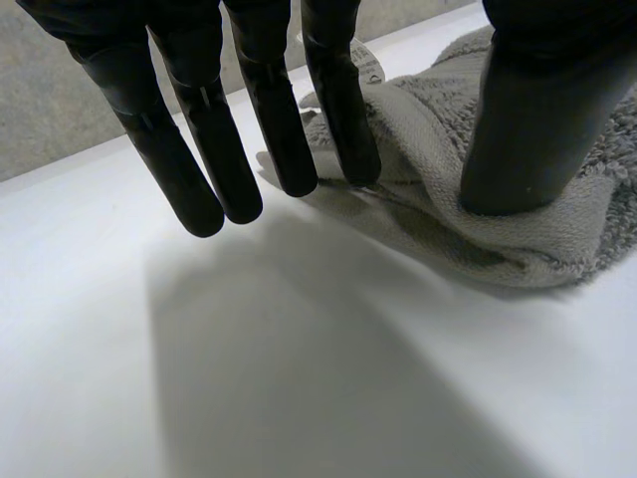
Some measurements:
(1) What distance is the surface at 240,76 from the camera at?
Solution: 0.632 m
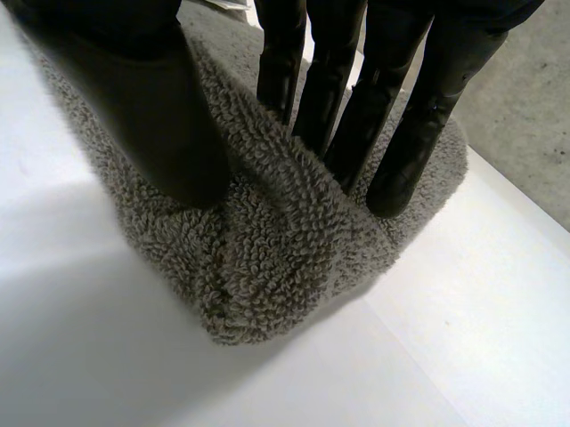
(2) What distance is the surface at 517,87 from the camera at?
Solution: 0.551 m
